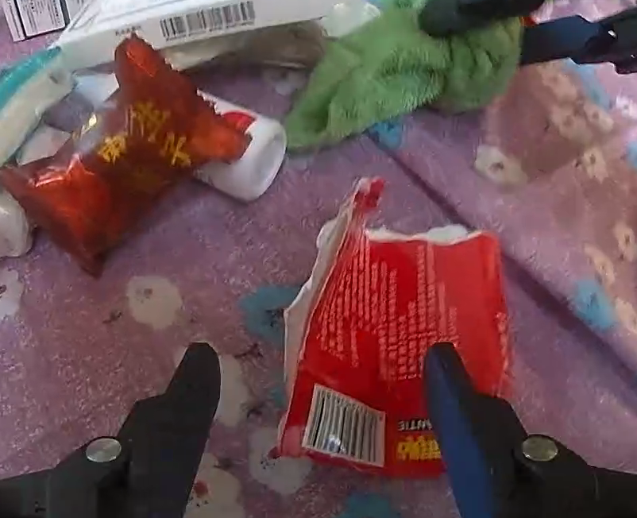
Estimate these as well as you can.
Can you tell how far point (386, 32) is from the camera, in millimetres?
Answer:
178 mm
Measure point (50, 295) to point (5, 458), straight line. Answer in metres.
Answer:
0.059 m
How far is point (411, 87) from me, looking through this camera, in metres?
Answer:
0.184 m
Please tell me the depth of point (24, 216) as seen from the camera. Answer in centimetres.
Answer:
14.6 cm
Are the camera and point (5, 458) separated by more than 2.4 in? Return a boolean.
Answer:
true
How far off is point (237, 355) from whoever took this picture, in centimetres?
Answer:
15.0 cm
